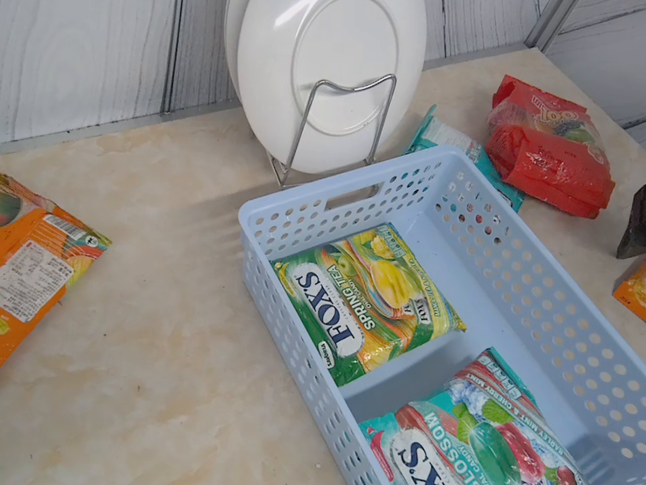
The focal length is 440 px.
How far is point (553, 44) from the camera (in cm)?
73.6
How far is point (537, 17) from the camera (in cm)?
70.9
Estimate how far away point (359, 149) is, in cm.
45.3
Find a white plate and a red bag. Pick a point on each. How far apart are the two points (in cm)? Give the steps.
White plate: at (335, 9), depth ~ 36.8 cm
Red bag: at (546, 151), depth ~ 50.1 cm
Gap in the image plane ~ 26.7 cm
Depth gap = 50.1 - 36.8 = 13.3 cm
Total distance = sqrt(gap in the image plane**2 + depth gap**2) = sqrt(26.7**2 + 13.3**2) = 29.8 cm
